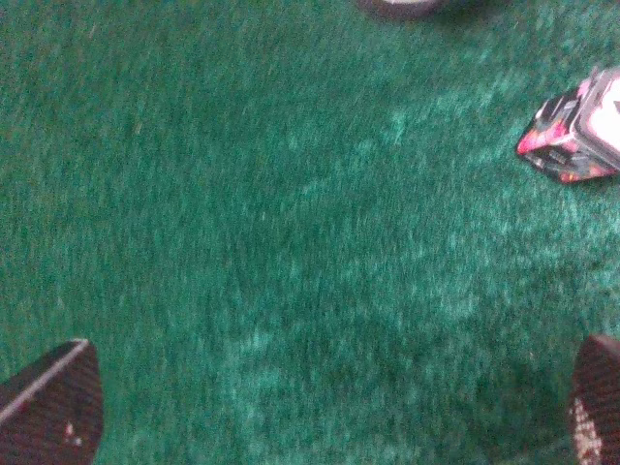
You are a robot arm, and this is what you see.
Relative to the camera, the spot at (560, 79) sits at a depth of 0.397 meters.
The Euclidean distance from the small red-and-grey can at (575, 136) to the spot at (539, 297) measures 0.117 meters.
The camera's distance to the spot at (585, 296) is greater than its distance to the small red-and-grey can at (575, 136) by 0.072 meters.
From the lens, the spot at (236, 444) is about 0.363 meters away.
The actual distance between the spot at (111, 435) and the spot at (394, 245) is close to 0.208 meters.
